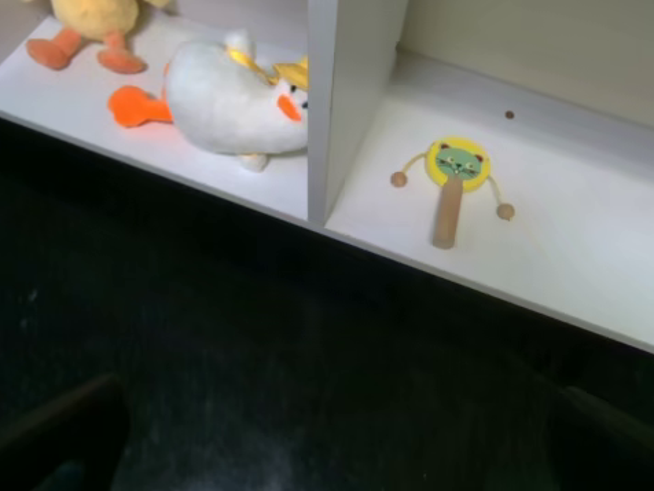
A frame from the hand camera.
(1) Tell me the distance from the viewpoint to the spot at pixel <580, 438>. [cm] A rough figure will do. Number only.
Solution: 8
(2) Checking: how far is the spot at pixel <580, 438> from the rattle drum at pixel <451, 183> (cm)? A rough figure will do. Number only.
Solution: 28
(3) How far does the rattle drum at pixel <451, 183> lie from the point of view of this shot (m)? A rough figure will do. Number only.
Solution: 0.35
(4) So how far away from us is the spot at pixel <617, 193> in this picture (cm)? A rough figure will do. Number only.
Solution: 36
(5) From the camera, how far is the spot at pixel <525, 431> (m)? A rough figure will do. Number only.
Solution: 0.36
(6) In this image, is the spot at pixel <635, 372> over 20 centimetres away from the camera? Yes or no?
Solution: yes
